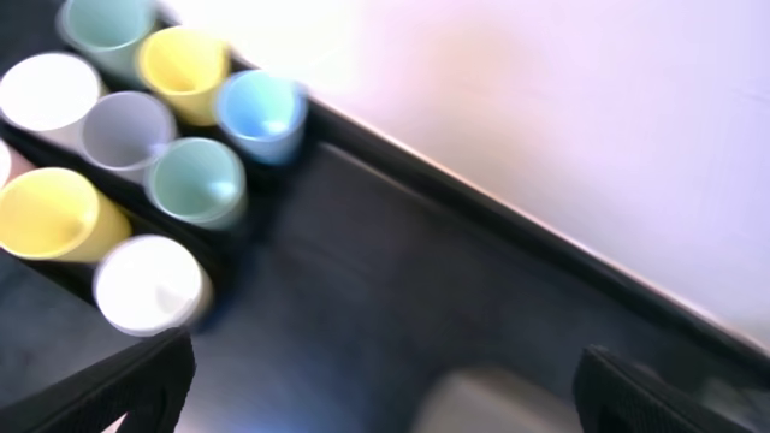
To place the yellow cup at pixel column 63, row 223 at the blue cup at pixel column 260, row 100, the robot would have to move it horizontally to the right in the image.
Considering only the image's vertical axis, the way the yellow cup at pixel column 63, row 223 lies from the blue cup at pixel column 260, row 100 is down.
